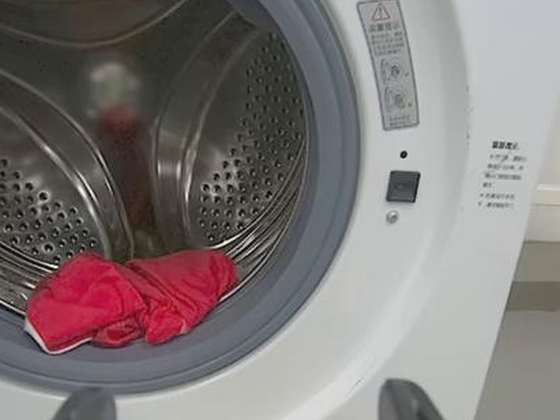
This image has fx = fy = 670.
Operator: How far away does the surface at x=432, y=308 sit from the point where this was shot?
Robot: 18.4 in.
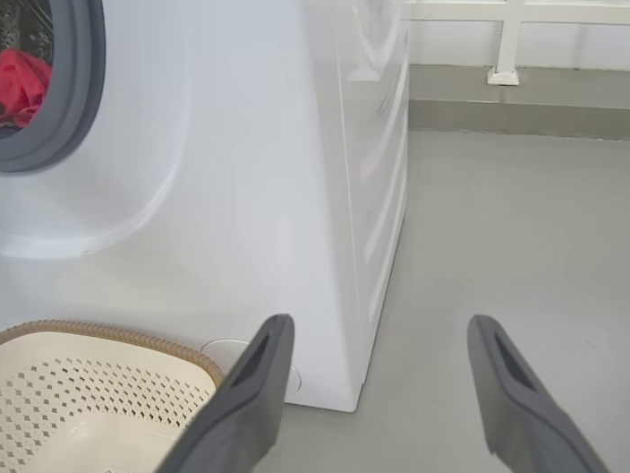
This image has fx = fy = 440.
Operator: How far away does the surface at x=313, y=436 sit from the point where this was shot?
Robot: 17.8 in.
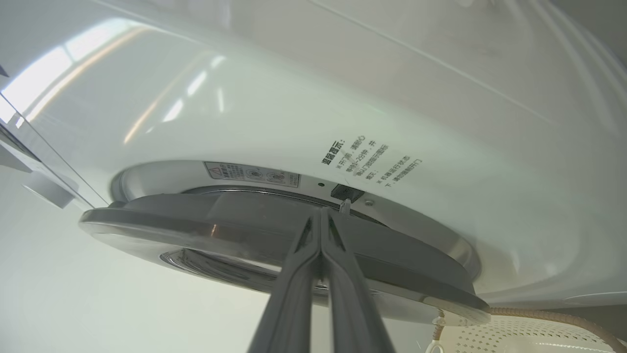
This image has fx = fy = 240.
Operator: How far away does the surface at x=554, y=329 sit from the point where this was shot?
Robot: 11.9 in.
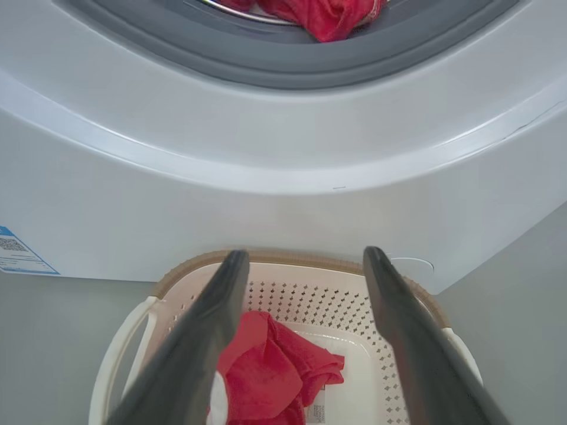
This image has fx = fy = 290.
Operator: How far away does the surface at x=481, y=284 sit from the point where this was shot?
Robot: 17.7 in.
